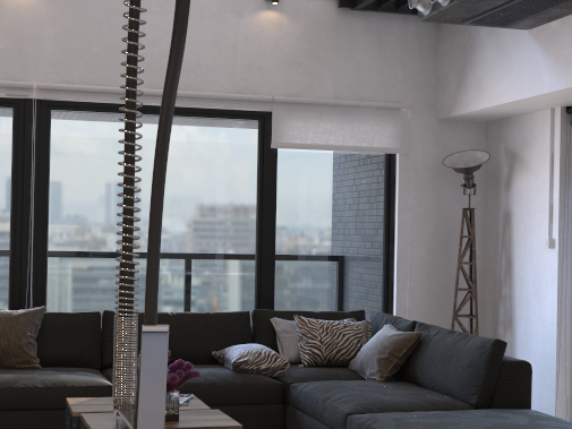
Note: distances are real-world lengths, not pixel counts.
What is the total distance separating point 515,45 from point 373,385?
7.69 feet

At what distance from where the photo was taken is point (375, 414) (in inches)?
185

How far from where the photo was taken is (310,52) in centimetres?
709

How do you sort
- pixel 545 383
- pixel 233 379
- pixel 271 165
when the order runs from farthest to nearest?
pixel 271 165
pixel 545 383
pixel 233 379

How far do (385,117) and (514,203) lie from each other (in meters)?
1.09

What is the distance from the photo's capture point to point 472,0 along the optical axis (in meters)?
5.45

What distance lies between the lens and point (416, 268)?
7304mm

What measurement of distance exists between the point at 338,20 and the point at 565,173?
1915 mm

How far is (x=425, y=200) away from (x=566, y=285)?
126cm

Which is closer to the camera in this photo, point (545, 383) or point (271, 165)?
point (545, 383)

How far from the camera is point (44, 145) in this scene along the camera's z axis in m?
6.59

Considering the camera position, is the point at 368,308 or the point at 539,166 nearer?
the point at 539,166

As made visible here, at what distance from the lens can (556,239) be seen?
257 inches

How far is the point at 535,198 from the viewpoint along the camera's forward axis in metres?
6.80

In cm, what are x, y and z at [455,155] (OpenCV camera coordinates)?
(121, -42, 722)

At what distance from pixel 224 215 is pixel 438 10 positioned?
2142 mm

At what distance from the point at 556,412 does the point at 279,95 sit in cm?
280

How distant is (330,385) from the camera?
545 centimetres

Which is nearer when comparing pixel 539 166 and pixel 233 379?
pixel 233 379

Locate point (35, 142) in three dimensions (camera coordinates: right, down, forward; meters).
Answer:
(-1.65, -0.48, 6.56)

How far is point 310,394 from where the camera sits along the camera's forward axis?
17.6ft

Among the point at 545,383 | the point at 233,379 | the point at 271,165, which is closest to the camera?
the point at 233,379

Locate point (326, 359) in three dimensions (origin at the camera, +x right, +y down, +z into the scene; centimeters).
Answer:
(25, 89, 614)
